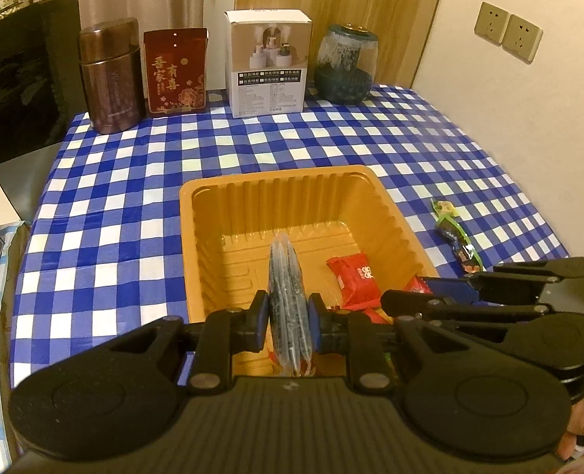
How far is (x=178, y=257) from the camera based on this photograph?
29.3 cm

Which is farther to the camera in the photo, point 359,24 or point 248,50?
point 359,24

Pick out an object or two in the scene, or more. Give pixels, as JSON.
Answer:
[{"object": "clear packet", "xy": [288, 293]}]

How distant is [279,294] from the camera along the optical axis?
153mm

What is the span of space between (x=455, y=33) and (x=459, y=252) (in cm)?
57.9

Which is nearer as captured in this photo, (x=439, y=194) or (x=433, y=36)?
(x=439, y=194)

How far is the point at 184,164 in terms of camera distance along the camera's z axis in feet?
1.28

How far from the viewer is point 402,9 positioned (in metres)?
0.50

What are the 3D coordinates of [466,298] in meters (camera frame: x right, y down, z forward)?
(0.114, 0.041, 0.162)

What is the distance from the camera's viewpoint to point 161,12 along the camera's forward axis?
899mm

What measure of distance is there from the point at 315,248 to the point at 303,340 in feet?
0.64

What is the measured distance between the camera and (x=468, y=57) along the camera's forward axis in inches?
19.52

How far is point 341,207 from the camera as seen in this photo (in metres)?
0.34

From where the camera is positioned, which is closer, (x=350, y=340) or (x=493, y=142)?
(x=350, y=340)

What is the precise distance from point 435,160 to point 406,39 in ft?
1.25

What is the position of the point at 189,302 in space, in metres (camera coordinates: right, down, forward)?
(-0.076, 0.049, 0.200)

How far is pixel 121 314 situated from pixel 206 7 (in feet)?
4.26

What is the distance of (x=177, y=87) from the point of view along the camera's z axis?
42.5cm
